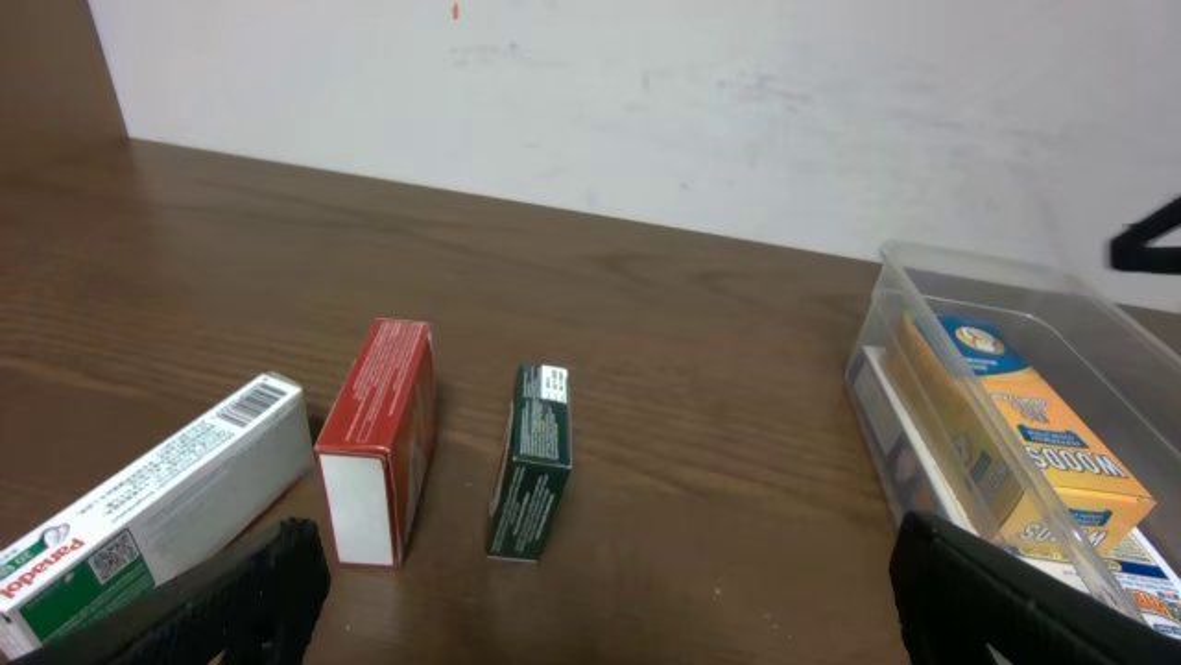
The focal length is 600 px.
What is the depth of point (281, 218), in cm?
51.7
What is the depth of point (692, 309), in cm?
47.8
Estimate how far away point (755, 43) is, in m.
0.504
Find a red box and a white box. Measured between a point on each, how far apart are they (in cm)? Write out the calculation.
Red box: at (375, 446), depth ~ 22.2 cm
White box: at (170, 508), depth ~ 22.1 cm
Offset across the image ~ 8.0 cm
Depth offset = 22.2 - 22.1 = 0.1 cm
Distance = sqrt(offset across the image**2 + depth offset**2) = sqrt(8.0**2 + 0.1**2) = 8.0 cm
